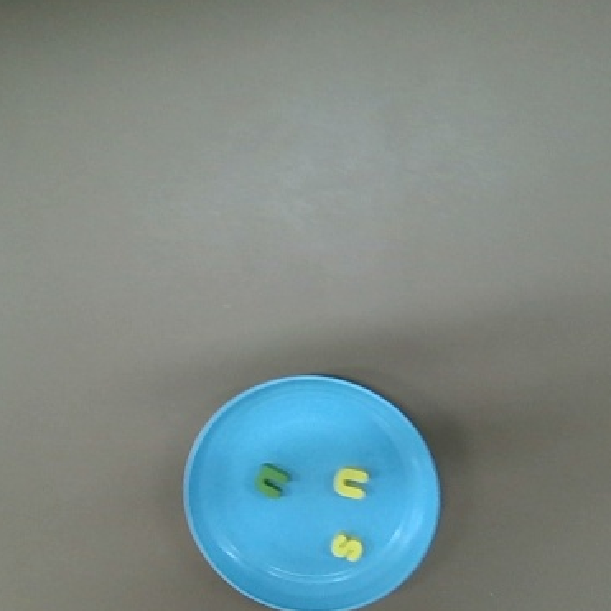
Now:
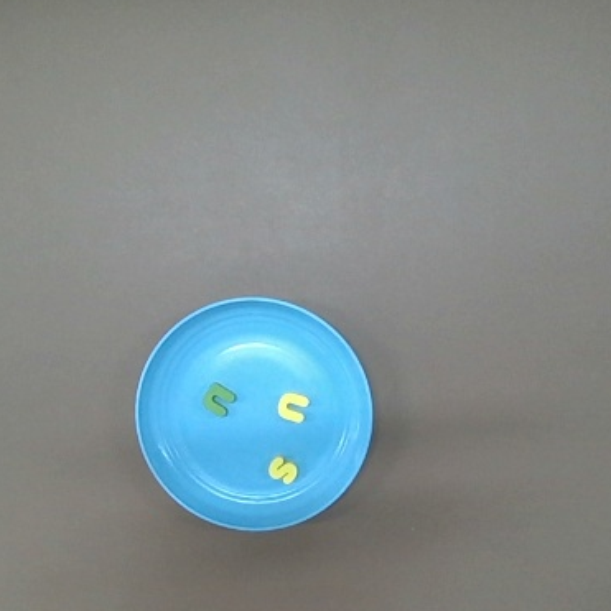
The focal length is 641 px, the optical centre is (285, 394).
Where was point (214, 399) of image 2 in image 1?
[266, 481]
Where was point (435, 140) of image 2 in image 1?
[485, 178]
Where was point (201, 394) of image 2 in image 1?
[252, 477]
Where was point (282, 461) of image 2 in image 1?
[345, 539]
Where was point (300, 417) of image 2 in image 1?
[360, 493]
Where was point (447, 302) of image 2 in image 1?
[512, 355]
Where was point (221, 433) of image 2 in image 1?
[277, 515]
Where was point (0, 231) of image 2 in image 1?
[23, 325]
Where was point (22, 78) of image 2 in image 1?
[24, 161]
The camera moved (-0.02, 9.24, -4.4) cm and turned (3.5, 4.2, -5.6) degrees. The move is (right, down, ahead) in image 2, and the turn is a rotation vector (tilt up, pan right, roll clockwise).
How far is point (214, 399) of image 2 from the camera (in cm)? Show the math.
In image 1: (266, 481)
Lens distortion: small
Corrected for the turn = (266, 481) rotated by (-3.5, -4.2, 5.6) degrees = (208, 517)
Parallax in y = 517 - 399 = 118 px
Pixels from centre = 517 - 394 = 123 px
Depth = (focal length * move down - pixels from centre * move ahead) / parallax = (641 * 9.24 - 123 * (-4.4)) / 118 = (5922.84 - (-541.2)) / 118 = 6464.04 / 118 = 54.8 cm
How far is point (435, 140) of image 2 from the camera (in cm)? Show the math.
In image 1: (485, 178)
Lens distortion: small
Corrected for the turn = (485, 178) rotated by (-3.5, -4.2, 5.6) degrees = (449, 242)
Parallax in y = 242 - 140 = 102 px
Pixels from centre = 242 - 394 = -152 px
Depth = (focal length * move down - pixels from centre * move ahead) / parallax = (641 * 9.24 - (-152) * (-4.4)) / 102 = (5922.84 - 668.8) / 102 = 5254.04 / 102 = 51.5 cm
